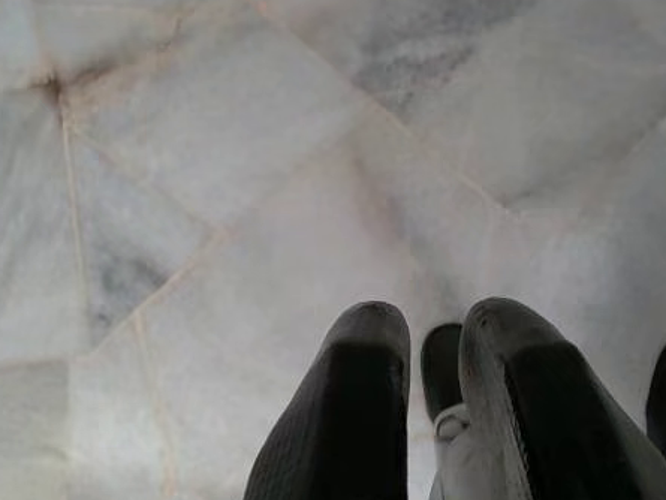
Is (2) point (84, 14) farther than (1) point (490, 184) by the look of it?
Yes

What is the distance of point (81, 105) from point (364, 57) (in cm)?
34.1

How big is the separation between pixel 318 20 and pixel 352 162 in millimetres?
173

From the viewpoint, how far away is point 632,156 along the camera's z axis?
0.649m

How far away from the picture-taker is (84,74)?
76.0 cm

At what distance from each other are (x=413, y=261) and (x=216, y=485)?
0.337m

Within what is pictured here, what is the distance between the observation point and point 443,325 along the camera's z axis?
2.179 ft

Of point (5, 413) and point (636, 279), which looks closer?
point (636, 279)

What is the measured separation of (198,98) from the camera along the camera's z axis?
28.87 inches

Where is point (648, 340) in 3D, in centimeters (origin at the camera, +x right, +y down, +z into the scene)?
(34.8, 10.0, 63.2)

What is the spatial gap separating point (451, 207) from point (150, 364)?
1.270 ft

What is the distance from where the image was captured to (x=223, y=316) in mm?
703

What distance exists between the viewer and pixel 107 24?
76.1cm

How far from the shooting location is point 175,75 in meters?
0.740

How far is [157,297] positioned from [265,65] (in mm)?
296

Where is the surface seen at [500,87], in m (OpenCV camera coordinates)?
(0.190, -0.184, 0.679)

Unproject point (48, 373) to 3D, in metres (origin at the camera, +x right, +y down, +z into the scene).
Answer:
(-0.329, 0.145, 0.729)

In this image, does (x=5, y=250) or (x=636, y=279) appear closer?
(x=636, y=279)

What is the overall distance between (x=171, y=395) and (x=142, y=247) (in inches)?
6.85

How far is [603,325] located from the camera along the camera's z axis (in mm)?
640

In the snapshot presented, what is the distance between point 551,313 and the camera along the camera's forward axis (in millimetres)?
648
